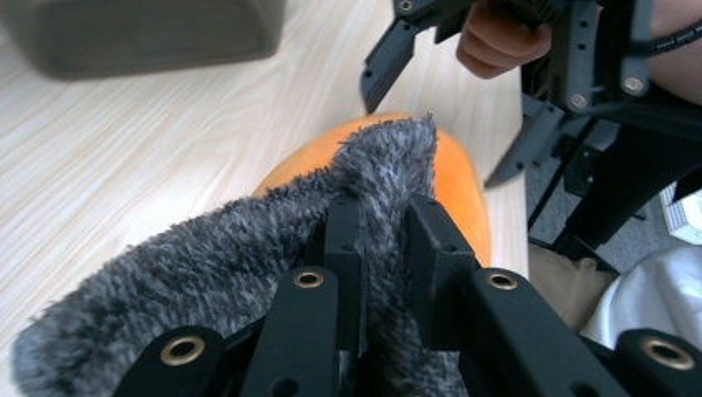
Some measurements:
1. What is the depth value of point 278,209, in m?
Roughly 0.10 m from the viewpoint.
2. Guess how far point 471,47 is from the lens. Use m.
It's 0.21 m away.
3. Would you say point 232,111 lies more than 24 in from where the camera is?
no
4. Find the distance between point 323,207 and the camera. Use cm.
I'd say 10 cm.
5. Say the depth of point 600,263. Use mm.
Somewhere near 493 mm.
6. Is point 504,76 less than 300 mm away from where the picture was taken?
no
